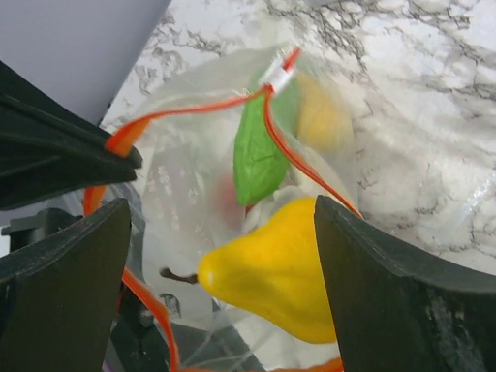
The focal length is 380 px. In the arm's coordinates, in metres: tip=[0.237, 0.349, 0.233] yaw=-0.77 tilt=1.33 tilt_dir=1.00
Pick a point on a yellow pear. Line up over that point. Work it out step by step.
Yellow pear: pixel (265, 272)
Where the gripper would land: (283, 225)
Gap right in the image ≈ -0.009 m
Gap up in the image ≈ -0.021 m
Image right, in the arm's axes = (cos(yaw), sin(yaw)) = (cos(-0.77), sin(-0.77)) = (0.718, -0.696)
Image up, in the arm's axes = (-sin(yaw), cos(yaw)) = (0.696, 0.718)
Move = gap right · image right + gap up · image up = -0.009 · (0.718, -0.696) + (-0.021) · (0.696, 0.718) = (-0.021, -0.009) m
Target = tip + move = (0.237, 0.349) + (-0.021, -0.009) = (0.216, 0.340) m
Length of the move = √((-0.021)² + (-0.009)²) = 0.023 m
Already lined up (within 0.02 m)? 0.023 ≥ 0.02, so no
